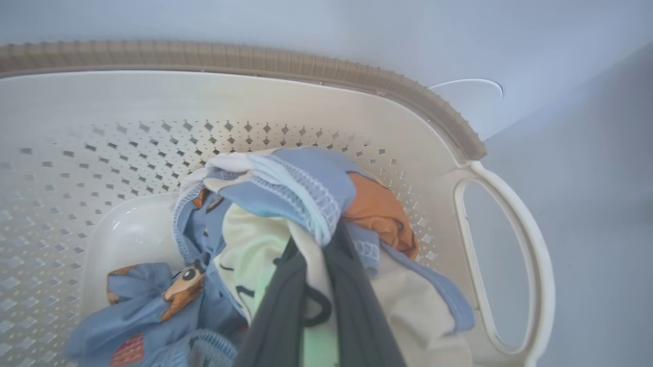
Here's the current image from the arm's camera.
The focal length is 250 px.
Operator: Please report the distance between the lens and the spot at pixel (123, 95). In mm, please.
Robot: 127 millimetres.
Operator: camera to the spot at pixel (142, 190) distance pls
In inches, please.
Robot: 7.9 inches.
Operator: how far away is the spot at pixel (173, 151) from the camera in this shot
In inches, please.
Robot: 6.9 inches.
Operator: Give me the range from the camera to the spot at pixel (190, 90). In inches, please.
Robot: 5.2 inches.
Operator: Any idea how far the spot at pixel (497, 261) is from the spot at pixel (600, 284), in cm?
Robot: 17.1 centimetres.
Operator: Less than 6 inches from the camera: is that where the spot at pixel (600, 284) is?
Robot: No.
